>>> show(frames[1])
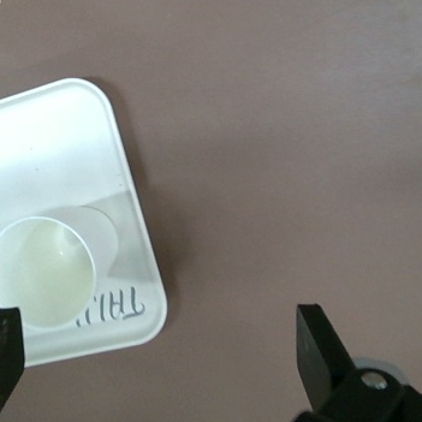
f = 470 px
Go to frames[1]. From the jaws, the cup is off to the left as seen in the photo.
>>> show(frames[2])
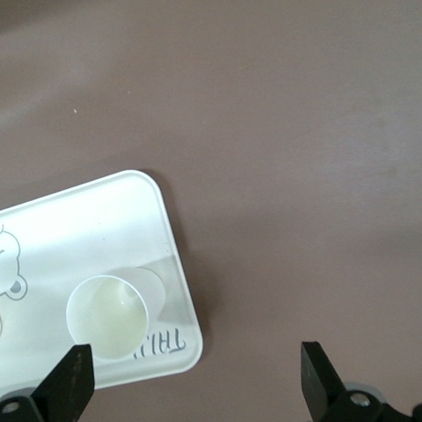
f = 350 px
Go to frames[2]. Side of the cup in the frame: left.
